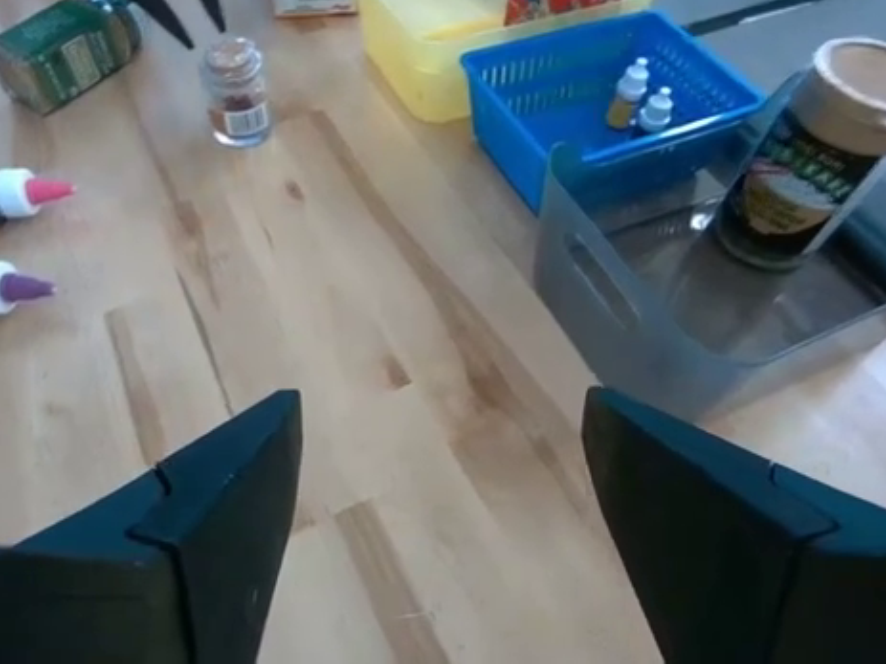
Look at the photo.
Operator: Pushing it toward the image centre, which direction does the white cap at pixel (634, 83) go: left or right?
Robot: left
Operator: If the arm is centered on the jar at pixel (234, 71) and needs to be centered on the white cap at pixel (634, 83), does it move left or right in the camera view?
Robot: right
